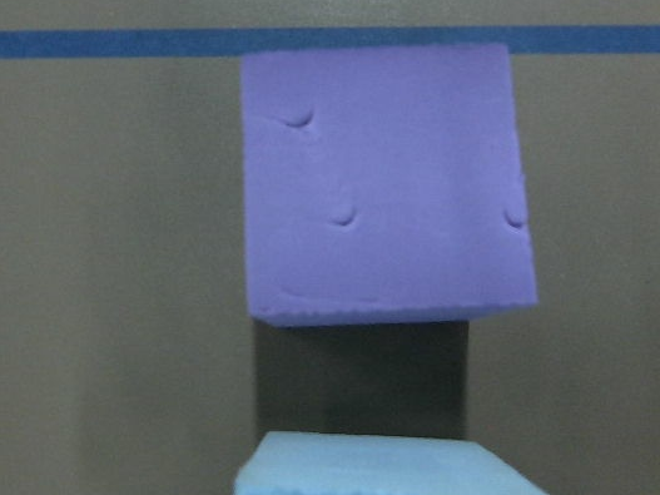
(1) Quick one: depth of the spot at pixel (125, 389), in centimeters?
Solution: About 17.7 cm
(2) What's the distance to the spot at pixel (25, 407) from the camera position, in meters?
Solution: About 0.176 m
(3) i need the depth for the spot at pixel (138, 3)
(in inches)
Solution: About 7.9 in
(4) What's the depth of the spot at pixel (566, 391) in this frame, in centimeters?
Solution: About 17.8 cm
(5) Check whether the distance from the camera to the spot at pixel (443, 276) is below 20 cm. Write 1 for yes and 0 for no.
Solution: 1
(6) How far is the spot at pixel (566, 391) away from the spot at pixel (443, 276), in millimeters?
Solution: About 83 mm
